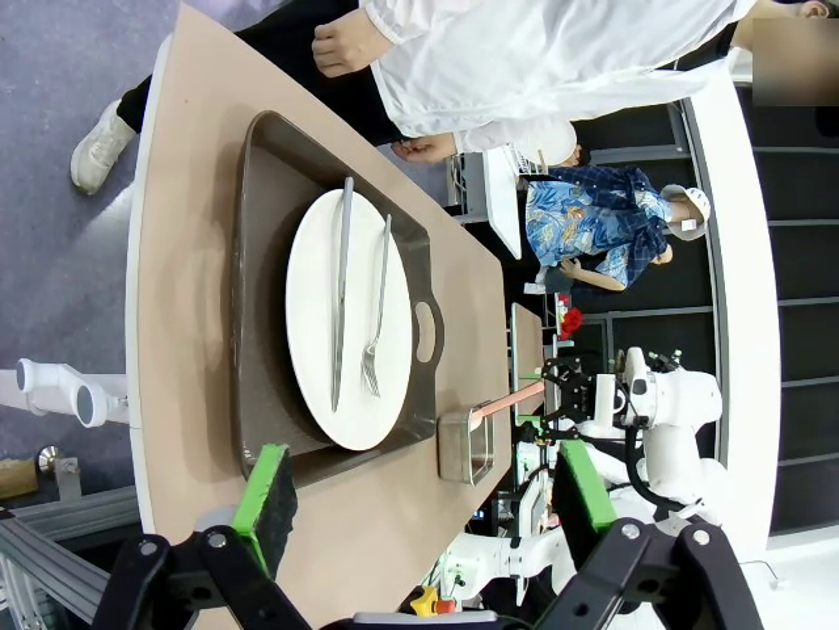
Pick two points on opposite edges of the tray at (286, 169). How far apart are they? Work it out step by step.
Real size ≈ 28.6 cm
Edge pixels: (338, 159), (338, 473)
Apparent size = 473 - 159 = 314 px
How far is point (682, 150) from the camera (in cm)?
420.5
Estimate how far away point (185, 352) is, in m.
0.283
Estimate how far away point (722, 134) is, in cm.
387.2
